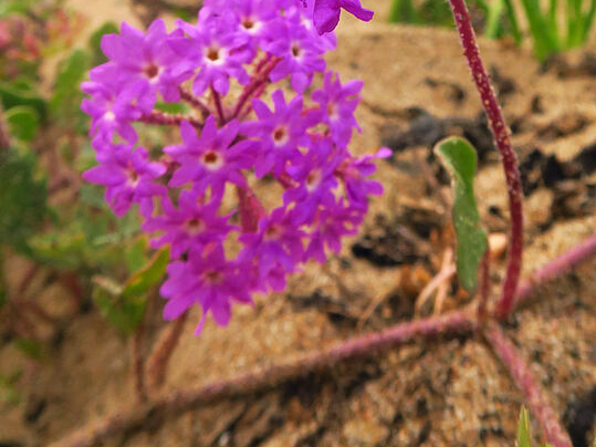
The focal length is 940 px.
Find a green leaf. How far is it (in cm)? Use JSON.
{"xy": [463, 207], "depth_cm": 14.9}
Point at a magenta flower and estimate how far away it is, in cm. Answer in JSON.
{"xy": [229, 145], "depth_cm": 15.7}
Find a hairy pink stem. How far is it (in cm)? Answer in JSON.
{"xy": [494, 122], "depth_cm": 15.0}
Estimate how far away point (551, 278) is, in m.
0.18
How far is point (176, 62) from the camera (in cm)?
15.4
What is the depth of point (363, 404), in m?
0.17
